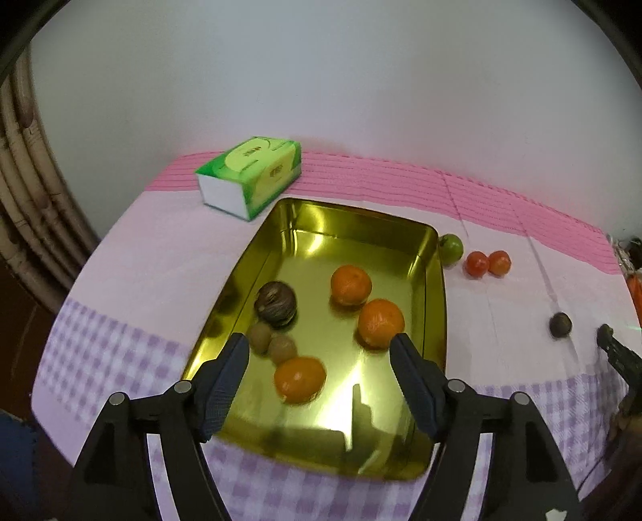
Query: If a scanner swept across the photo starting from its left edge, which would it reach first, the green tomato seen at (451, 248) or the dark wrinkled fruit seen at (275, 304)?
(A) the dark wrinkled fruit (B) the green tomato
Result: A
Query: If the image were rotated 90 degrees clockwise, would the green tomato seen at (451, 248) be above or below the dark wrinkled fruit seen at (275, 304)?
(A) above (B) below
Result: B
